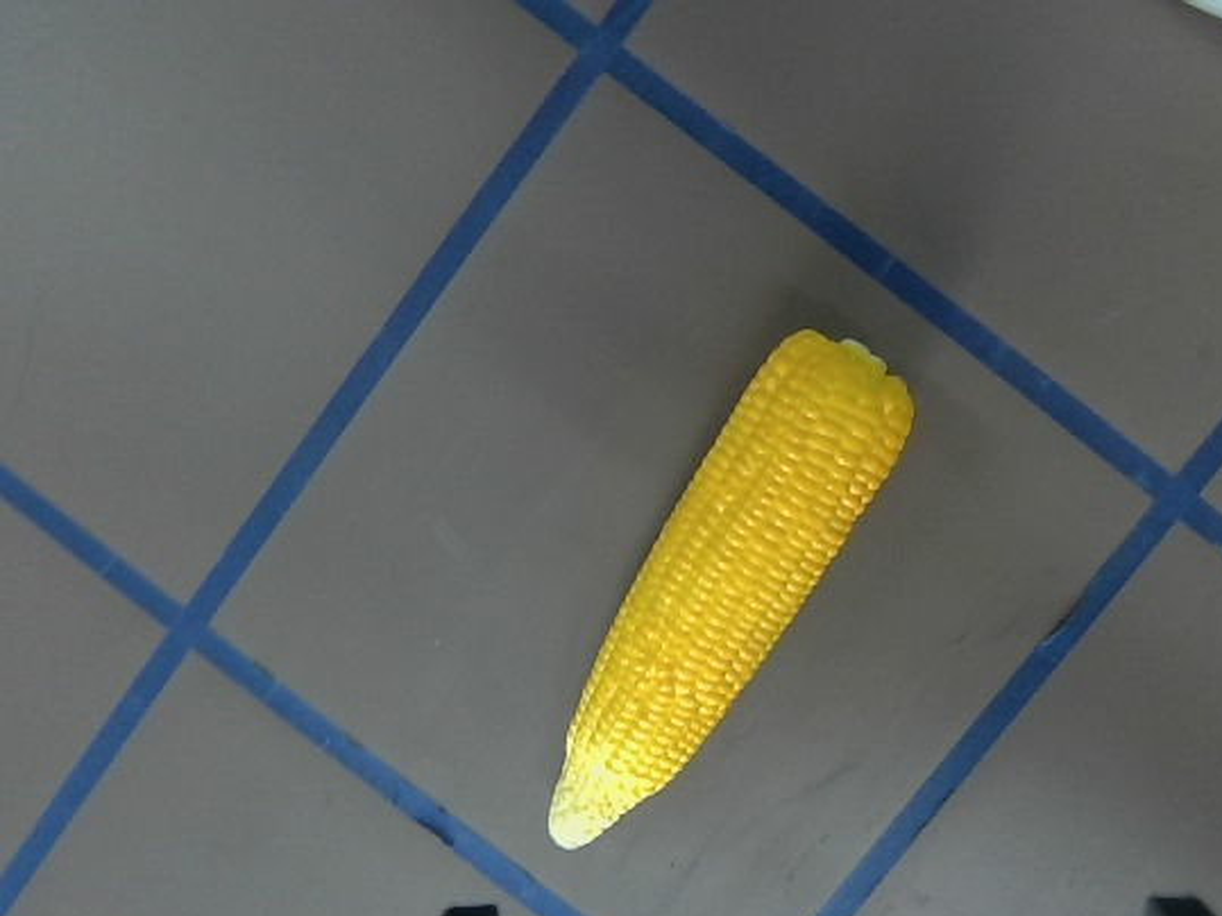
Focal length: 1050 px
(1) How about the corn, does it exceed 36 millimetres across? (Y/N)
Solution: Y.
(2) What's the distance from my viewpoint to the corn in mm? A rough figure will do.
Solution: 308
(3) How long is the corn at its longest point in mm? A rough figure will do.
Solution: 187
